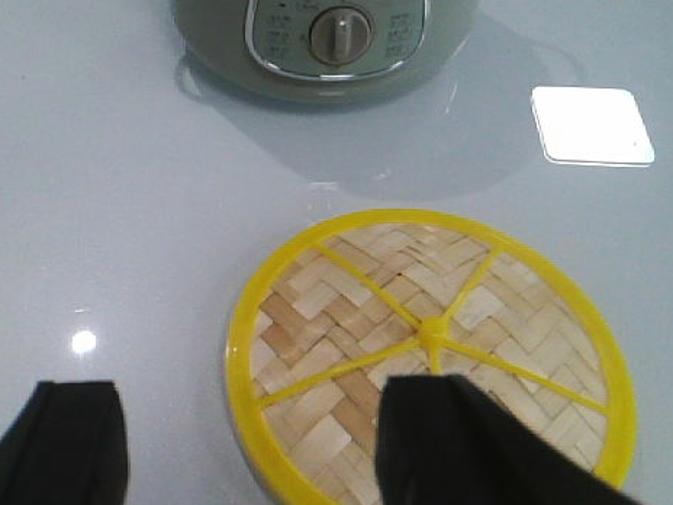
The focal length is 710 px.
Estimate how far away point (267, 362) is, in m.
0.40
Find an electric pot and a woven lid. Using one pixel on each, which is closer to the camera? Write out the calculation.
Electric pot: at (327, 5), depth ≈ 45.8 cm
Woven lid: at (377, 295), depth ≈ 40.8 cm
Compare the depths: 40.8 < 45.8
Closer: woven lid
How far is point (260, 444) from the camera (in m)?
0.37
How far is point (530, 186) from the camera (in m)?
0.51
